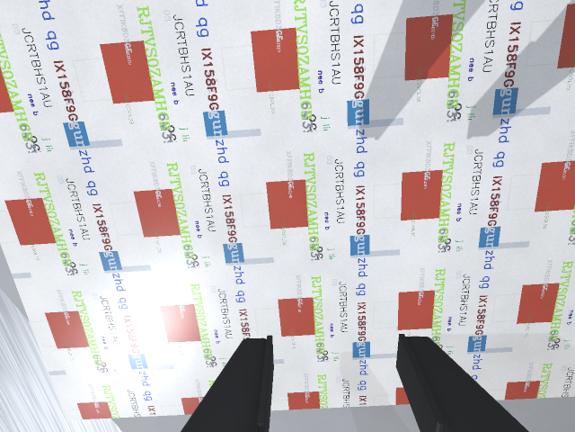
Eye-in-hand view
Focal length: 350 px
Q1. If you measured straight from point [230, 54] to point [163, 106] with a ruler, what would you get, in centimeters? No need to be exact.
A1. 3 cm.

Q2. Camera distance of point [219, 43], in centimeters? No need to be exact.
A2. 13 cm.

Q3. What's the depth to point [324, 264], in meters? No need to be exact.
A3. 0.16 m.

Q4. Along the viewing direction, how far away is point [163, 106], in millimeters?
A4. 141 mm.

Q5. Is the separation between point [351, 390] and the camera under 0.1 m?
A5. No.

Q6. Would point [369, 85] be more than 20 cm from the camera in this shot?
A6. No.

